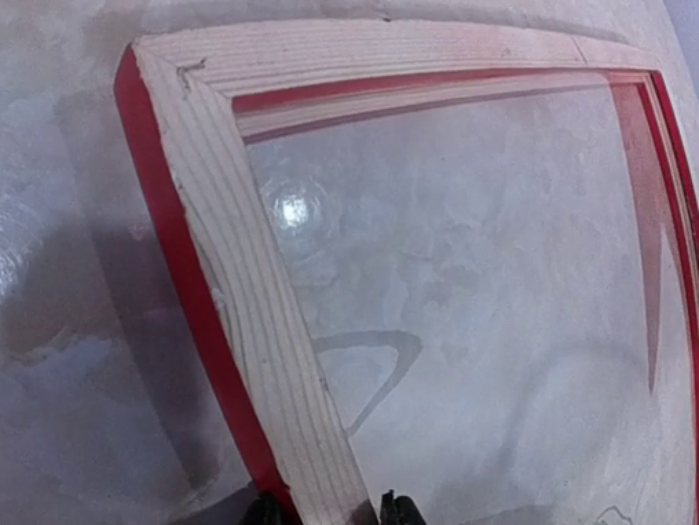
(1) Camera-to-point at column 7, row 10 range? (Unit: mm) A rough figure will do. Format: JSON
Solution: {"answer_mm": 74}
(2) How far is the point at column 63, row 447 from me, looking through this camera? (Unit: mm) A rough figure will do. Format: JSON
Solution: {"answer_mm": 75}
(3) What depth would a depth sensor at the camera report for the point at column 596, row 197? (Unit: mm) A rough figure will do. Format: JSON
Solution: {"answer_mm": 205}
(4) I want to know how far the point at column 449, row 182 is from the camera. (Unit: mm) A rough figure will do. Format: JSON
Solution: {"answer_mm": 143}
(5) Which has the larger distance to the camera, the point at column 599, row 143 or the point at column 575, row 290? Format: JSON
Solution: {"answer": "point at column 599, row 143"}
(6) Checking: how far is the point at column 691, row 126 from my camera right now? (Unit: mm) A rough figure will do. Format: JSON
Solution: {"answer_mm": 370}
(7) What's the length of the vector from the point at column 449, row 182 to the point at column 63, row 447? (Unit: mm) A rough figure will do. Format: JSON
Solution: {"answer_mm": 122}
